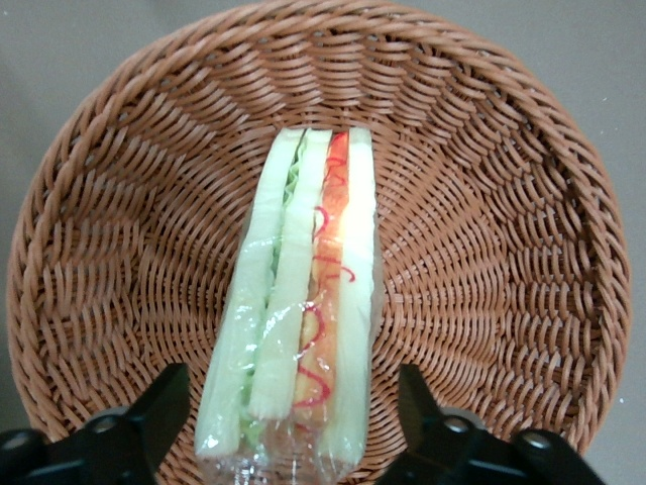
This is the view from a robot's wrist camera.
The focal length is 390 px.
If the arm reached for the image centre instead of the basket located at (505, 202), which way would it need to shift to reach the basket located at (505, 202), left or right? Right.
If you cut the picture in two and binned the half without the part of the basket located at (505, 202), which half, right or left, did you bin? Left.
